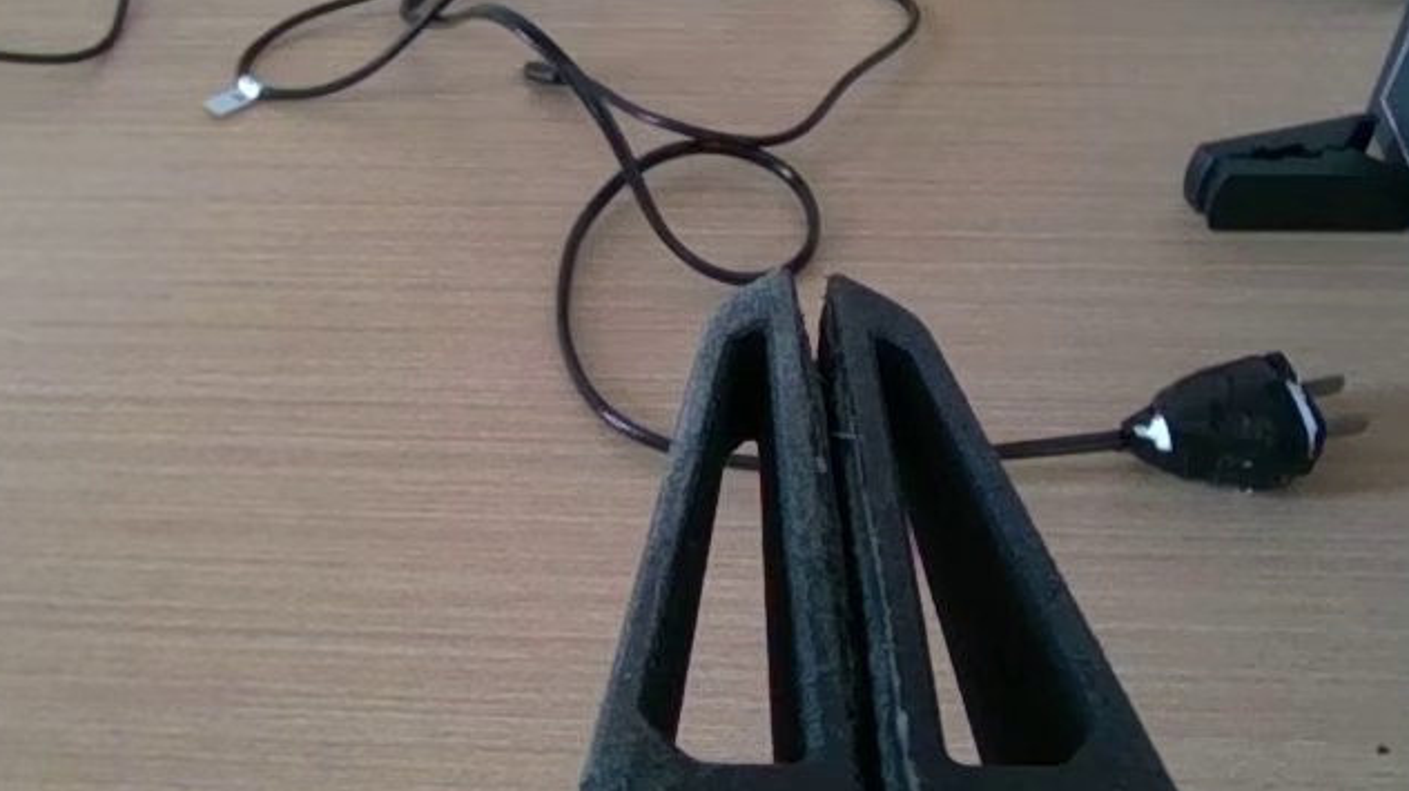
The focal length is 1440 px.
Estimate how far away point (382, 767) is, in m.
0.301
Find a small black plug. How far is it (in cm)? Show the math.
Position in the image: (1233, 426)
Edge pixels: (1156, 398), (1328, 438)
Size in the image = √((1328 - 1156)² + (438 - 398)²) = 177 px
Real size ≈ 4.1 cm
Distance = focal length × real size / size in the image = 1440 × 4.1 / 177 = 33.4 cm
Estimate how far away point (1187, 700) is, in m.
0.311
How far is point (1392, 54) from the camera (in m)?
0.421
